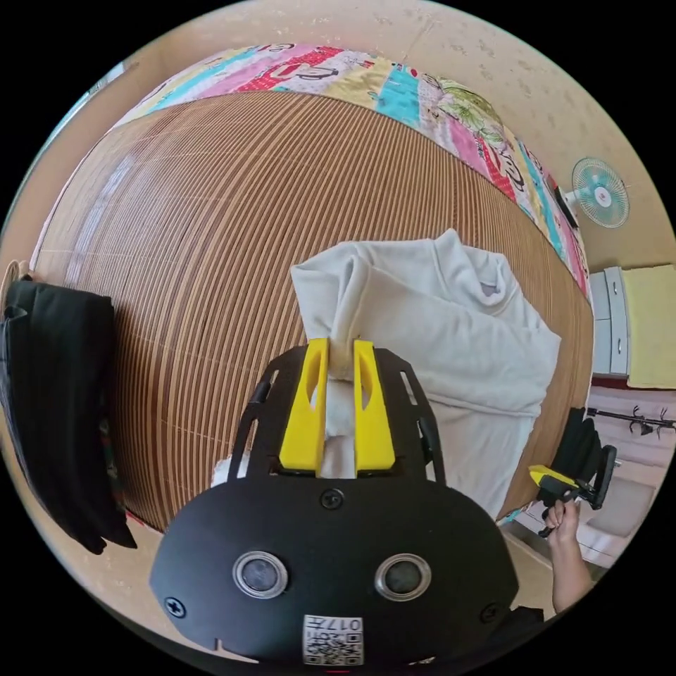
(1) depth of the spot at pixel (231, 325)
Round it.
Solution: ~21 centimeters.
(2) If you stretched a string from the spot at pixel (376, 227) straight to the spot at pixel (338, 240), how long would it be? Round it.
Solution: ~6 centimeters.
(3) How far is the spot at pixel (189, 420) from me, looking through this camera? Round it.
Solution: ~19 centimeters.
(4) Tell me the distance between the camera and the spot at pixel (296, 309). Round it.
Solution: ~22 centimeters.
(5) Distance of the spot at pixel (338, 240) from the lens? Round it.
Solution: ~23 centimeters.
(6) Does the spot at pixel (376, 227) lie beyond 11 centimeters of the camera?
Solution: Yes.
(7) Distance of the spot at pixel (329, 185) from the lens? Round it.
Solution: ~22 centimeters.
(8) From the spot at pixel (231, 325), how far is the spot at pixel (205, 352)? Round it.
Solution: ~4 centimeters.
